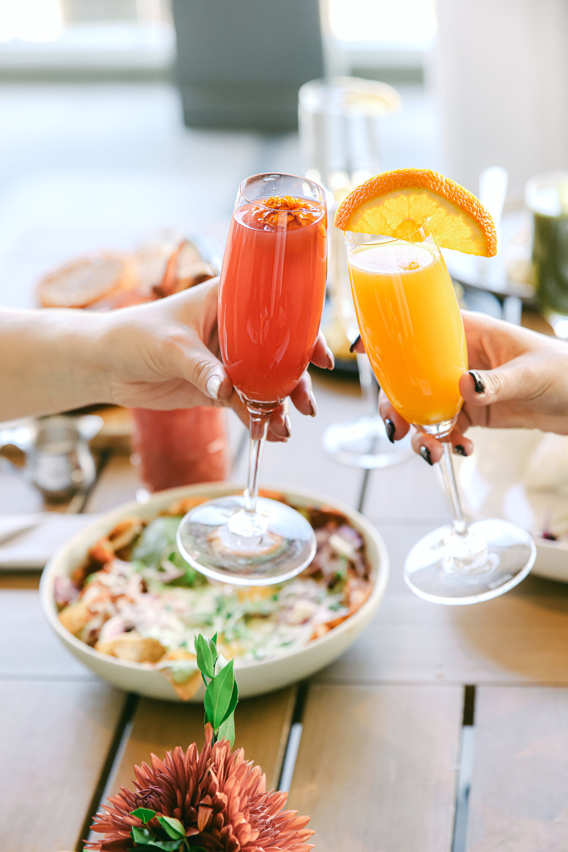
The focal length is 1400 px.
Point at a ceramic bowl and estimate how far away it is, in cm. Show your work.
Pixel: (244, 671)
Edge pixels: (43, 602), (380, 600)
Apparent size = √((380 - 43)² + (602 - 600)²) = 337 px
Physical size ≈ 18.2 cm
Depth = focal length · physical size / apparent size = 1400 · 18.2 / 337 = 75.6 cm
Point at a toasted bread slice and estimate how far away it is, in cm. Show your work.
Pixel: (87, 281)
Edge pixels: (37, 296), (134, 267)
Apparent size = √((134 - 37)² + (296 - 267)²) = 101 px
Physical size ≈ 8.3 cm
Depth = focal length · physical size / apparent size = 1400 · 8.3 / 101 = 115.0 cm
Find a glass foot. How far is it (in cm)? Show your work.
Pixel: (247, 541)
Edge pixels: (177, 536), (315, 546)
Apparent size = √((315 - 177)² + (546 - 536)²) = 138 px
Physical size ≈ 7.5 cm
Depth = focal length · physical size / apparent size = 1400 · 7.5 / 138 = 76.1 cm
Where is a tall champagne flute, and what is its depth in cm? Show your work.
Pixel: (262, 372)
Edge pixels: (242, 583), (283, 174)
Apparent size = √((283 - 242)² + (583 - 174)²) = 411 px
Physical size ≈ 20.8 cm
Depth = focal length · physical size / apparent size = 1400 · 20.8 / 411 = 70.9 cm
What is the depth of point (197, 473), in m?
0.953
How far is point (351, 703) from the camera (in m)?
0.760
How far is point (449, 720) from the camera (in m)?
0.744
